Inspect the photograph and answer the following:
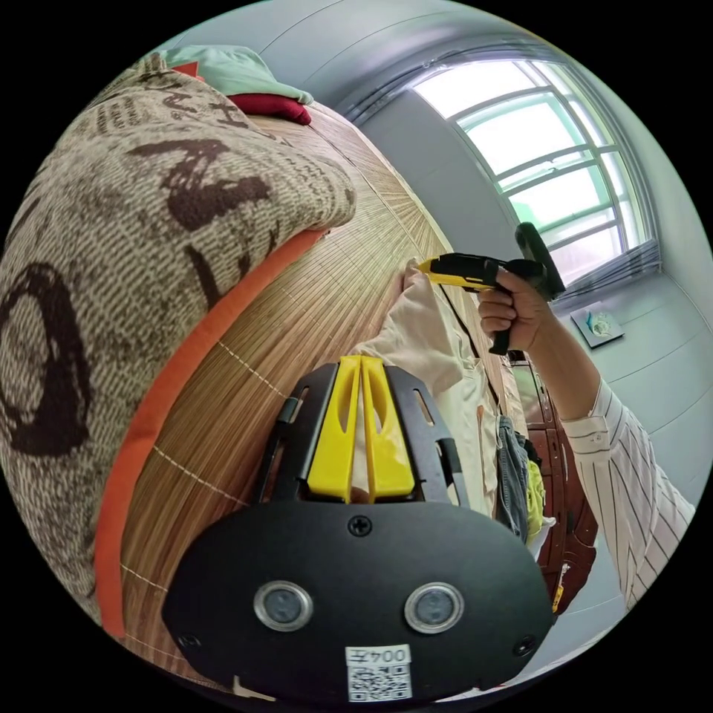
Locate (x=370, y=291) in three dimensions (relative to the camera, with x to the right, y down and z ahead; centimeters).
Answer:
(1.6, -9.7, 27.7)

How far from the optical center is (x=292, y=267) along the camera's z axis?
18.8 cm

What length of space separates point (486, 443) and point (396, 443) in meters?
0.589

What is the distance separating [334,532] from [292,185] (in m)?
0.128

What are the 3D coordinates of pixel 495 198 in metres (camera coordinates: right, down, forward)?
(1.330, -1.595, 1.396)

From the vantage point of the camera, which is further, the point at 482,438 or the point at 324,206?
the point at 482,438

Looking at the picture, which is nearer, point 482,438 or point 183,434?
point 183,434

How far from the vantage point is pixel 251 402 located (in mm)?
130

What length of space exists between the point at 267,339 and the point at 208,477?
10.4cm

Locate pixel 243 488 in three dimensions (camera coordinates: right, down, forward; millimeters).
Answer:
(-74, 81, 110)

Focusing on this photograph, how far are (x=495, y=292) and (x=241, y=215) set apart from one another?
0.263m

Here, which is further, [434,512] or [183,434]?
[183,434]

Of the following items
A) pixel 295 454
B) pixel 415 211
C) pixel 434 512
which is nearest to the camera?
pixel 434 512

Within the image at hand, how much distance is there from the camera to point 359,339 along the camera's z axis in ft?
0.750

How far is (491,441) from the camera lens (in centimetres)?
54.1

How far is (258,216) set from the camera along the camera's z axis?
0.201 feet

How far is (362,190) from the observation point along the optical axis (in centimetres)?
40.4

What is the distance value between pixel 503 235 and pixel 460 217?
0.489 meters

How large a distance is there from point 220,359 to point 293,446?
0.091 meters

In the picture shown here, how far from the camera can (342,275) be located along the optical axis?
242 millimetres

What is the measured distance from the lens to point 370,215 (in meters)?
0.378

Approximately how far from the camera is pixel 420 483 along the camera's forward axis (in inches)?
2.41

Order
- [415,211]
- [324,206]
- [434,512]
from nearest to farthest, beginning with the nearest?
[434,512] → [324,206] → [415,211]
